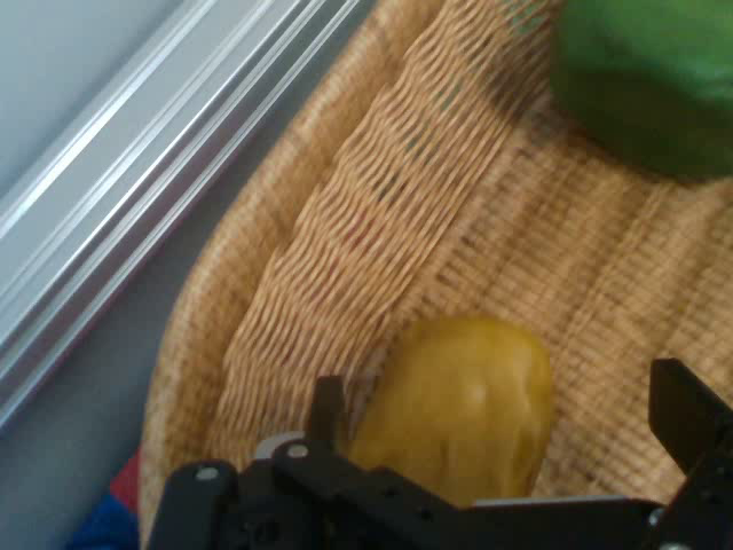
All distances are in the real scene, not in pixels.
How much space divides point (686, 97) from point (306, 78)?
156mm

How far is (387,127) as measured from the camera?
0.816 ft

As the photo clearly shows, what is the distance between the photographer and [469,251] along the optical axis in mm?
258

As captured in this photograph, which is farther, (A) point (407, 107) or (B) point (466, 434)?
(A) point (407, 107)

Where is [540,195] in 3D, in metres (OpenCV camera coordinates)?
(0.066, -0.030, 0.264)

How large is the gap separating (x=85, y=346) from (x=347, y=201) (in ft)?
0.406

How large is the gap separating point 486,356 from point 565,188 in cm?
9.1

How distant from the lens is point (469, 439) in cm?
19.4

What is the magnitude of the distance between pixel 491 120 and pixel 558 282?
0.068 metres

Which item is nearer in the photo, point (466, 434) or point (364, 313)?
point (466, 434)

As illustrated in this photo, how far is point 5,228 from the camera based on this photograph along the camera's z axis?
0.264 metres

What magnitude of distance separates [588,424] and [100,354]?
0.186 m

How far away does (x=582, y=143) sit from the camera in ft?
0.878

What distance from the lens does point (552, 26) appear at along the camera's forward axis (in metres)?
0.265

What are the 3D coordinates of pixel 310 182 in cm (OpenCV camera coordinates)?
(-1.9, -3.1, 23.3)

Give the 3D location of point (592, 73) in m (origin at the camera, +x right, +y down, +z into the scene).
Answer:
(0.073, -0.065, 0.226)

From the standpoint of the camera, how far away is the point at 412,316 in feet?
0.823

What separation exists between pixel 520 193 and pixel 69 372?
0.621 ft

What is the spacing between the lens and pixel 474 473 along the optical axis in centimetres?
19.0

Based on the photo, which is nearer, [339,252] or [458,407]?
[458,407]

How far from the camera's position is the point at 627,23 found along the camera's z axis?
216 mm
